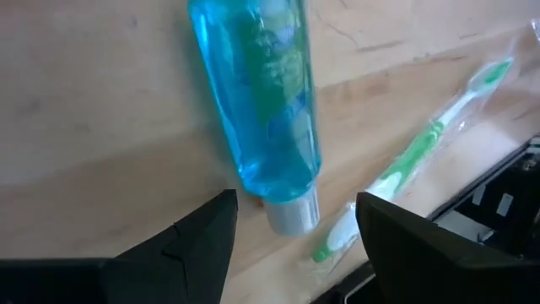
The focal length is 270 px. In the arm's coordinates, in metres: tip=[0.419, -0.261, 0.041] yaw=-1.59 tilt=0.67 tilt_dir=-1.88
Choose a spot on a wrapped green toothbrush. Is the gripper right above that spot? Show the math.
Wrapped green toothbrush: pixel (413, 160)
Spot straight below the gripper: (297, 202)
Gap right in the image ~ 0.095 m
Gap up in the image ~ -0.016 m (measured in the arm's xy plane; from this camera angle, the point appears above the landing spot)
Image right, in the arm's axes = (cos(yaw), sin(yaw)) = (cos(-1.59), sin(-1.59)) = (-0.019, -1.000)
Image up, in the arm's axes = (-sin(yaw), cos(yaw)) = (1.000, -0.019)
Move = gap right * image right + gap up * image up = 0.095 * (-0.019, -1.000) + (-0.016) * (1.000, -0.019) = (-0.018, -0.095) m
Target = tip + move = (0.419, -0.261) + (-0.018, -0.095) = (0.401, -0.356) m
Length of the move = sqrt((-0.018)**2 + (-0.095)**2) = 0.097 m
Lined up (within 0.02 m)? 0.097 >= 0.02, so no
